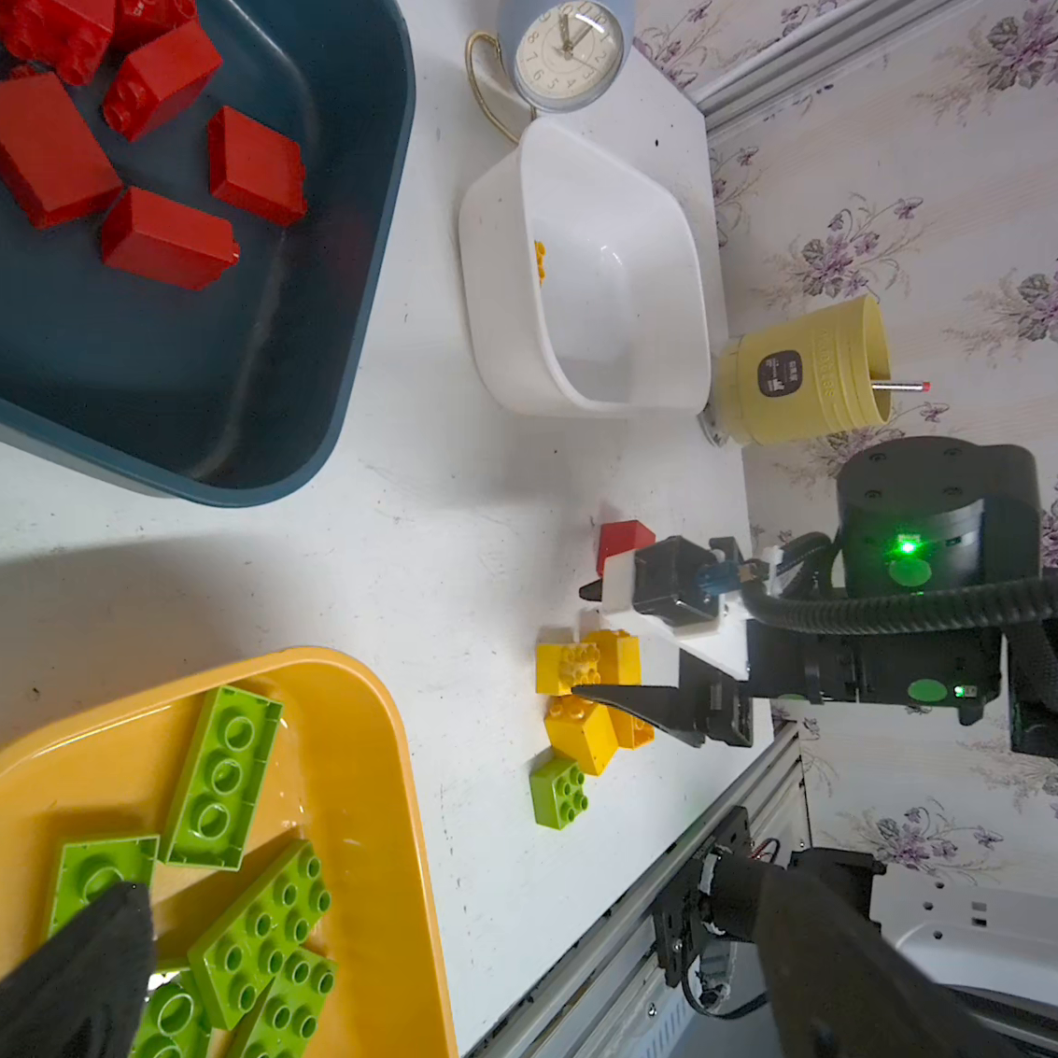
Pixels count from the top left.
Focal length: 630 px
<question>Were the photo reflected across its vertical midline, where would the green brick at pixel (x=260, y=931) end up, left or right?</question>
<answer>right</answer>
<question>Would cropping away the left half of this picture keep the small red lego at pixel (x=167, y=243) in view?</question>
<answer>no</answer>
